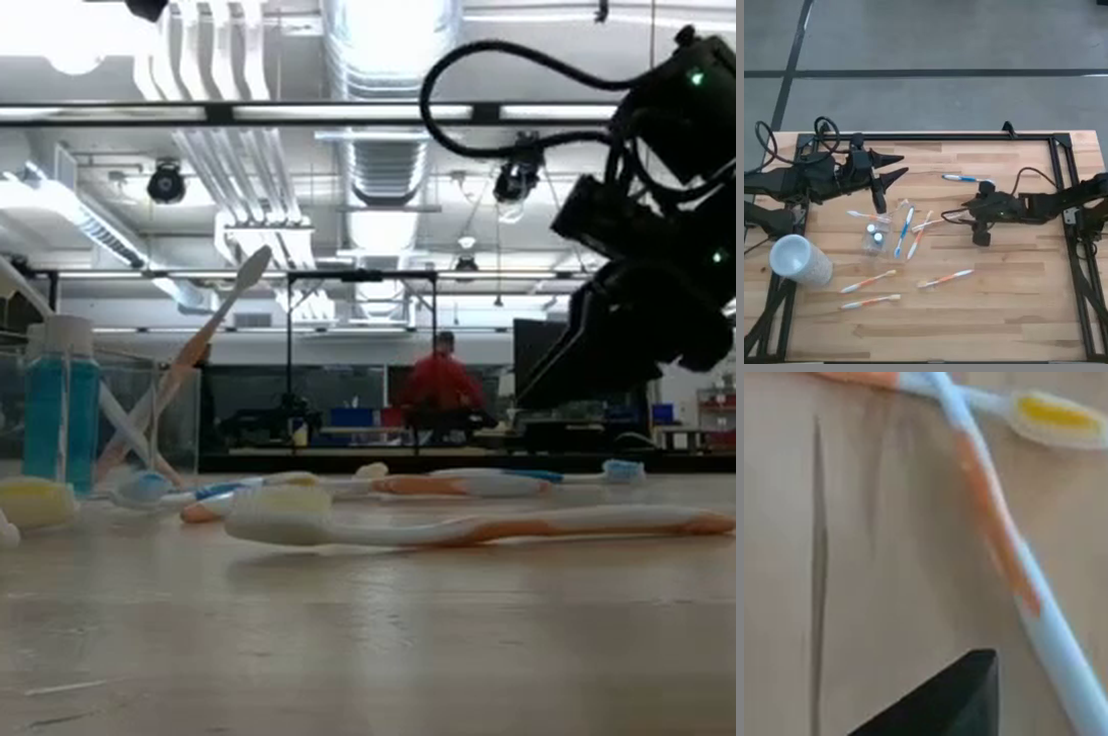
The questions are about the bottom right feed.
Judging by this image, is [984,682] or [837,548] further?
[837,548]

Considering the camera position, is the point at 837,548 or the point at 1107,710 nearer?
the point at 1107,710

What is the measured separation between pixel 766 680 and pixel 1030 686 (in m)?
0.058

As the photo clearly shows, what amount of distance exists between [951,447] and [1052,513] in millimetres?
35

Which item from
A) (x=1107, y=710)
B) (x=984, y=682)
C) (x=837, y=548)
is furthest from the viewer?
(x=837, y=548)

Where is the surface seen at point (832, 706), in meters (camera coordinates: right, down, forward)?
(-0.019, 0.034, 0.165)

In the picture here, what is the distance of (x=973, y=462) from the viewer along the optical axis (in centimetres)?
19.7

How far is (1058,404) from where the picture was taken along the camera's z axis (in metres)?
0.196

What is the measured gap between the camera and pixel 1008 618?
0.175 m

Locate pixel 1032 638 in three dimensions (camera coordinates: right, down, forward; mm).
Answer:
(26, 20, 172)

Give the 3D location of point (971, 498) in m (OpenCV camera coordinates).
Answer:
(0.013, -0.015, 0.195)

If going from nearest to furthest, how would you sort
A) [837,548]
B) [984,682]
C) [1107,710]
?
1. [984,682]
2. [1107,710]
3. [837,548]

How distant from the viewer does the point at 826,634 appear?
0.175 metres

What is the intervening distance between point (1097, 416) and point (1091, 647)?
0.066m

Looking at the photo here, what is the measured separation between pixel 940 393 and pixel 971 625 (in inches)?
2.80

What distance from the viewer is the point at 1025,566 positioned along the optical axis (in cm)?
18.1

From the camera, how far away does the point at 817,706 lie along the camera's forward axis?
0.542 ft

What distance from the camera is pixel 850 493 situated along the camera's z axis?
196 mm

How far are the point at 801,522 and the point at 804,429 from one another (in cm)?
3.1

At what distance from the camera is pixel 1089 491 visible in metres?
0.196

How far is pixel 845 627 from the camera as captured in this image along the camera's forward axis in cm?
17.5

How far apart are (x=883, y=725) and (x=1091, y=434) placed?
13.4 centimetres
